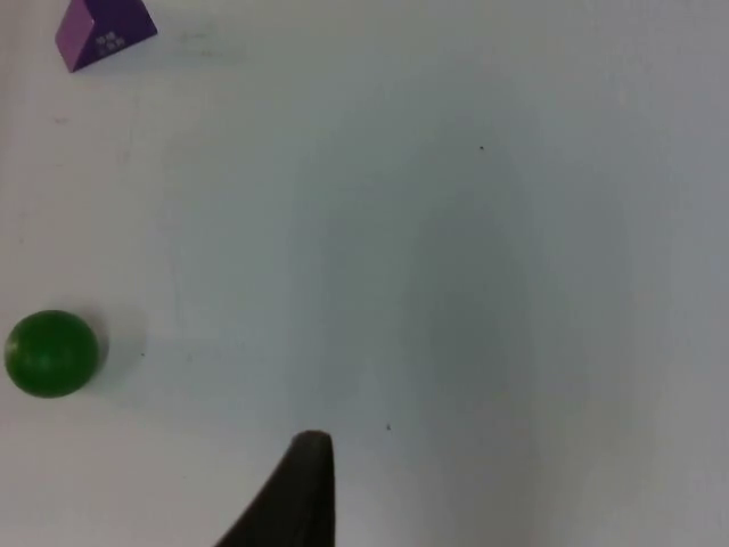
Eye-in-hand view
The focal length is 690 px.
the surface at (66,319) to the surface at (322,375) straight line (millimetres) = 135
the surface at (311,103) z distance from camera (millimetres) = 423
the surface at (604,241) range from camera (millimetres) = 392
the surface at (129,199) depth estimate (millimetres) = 409
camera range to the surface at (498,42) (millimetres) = 430
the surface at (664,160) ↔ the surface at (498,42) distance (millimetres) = 122
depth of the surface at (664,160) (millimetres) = 404
